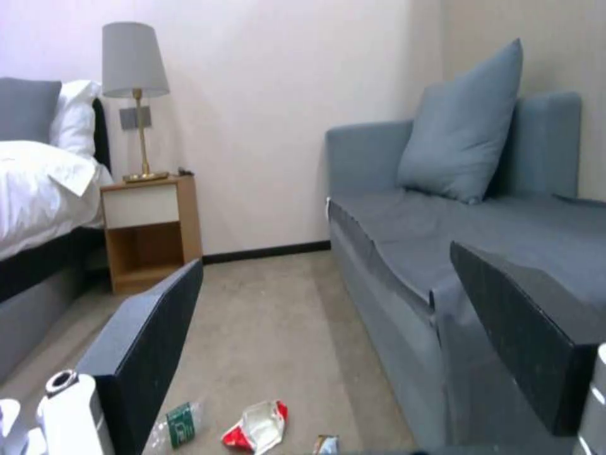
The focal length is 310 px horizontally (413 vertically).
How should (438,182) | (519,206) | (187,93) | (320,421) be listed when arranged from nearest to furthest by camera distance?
(320,421), (519,206), (438,182), (187,93)

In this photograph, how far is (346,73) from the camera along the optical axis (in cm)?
189.1

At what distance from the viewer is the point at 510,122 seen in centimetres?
118.2

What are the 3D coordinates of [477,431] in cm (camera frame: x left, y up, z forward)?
(-25.6, -22.8, 45.2)

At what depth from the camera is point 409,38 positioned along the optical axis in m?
1.89

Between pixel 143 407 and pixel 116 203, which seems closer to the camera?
pixel 143 407

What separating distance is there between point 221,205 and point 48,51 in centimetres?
115.2

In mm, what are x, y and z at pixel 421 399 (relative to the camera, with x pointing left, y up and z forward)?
(-227, -251, 593)

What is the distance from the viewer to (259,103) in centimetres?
187.7

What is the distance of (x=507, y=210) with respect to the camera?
38.11 inches

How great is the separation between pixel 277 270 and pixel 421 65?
1.30 metres

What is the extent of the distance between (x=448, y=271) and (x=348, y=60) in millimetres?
1528

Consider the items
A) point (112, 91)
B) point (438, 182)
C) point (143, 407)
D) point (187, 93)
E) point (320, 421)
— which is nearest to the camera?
point (143, 407)

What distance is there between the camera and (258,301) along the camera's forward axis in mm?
1426

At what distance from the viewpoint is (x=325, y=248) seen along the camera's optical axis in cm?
202.9

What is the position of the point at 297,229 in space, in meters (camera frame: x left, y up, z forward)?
(0.039, -0.024, 1.991)

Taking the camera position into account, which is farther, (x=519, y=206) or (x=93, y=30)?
(x=93, y=30)

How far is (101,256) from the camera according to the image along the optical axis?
1846 millimetres

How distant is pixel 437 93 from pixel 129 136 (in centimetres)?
171.5

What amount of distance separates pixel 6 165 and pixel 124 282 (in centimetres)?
65.2

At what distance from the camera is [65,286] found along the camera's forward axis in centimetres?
148.2

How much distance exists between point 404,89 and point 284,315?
1.33 m

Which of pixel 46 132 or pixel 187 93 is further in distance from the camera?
pixel 187 93
